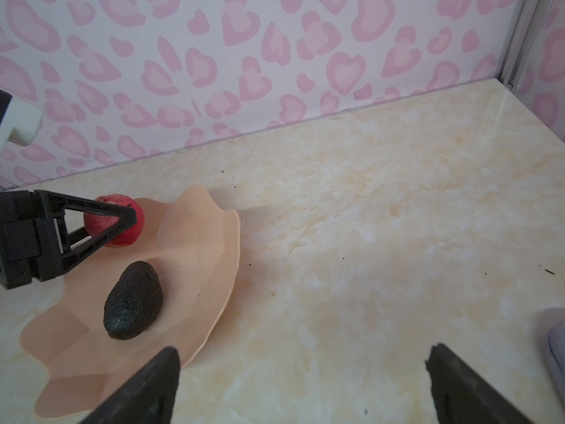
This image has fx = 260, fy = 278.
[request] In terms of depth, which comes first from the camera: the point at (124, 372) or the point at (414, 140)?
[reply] point at (124, 372)
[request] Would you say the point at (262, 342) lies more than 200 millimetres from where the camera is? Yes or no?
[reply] Yes
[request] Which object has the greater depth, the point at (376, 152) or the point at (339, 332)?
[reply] point at (376, 152)
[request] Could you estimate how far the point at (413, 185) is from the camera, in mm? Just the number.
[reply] 350
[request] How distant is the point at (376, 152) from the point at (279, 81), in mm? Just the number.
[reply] 234
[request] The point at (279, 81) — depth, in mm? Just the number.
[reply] 502
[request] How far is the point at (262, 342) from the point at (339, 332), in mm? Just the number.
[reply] 84
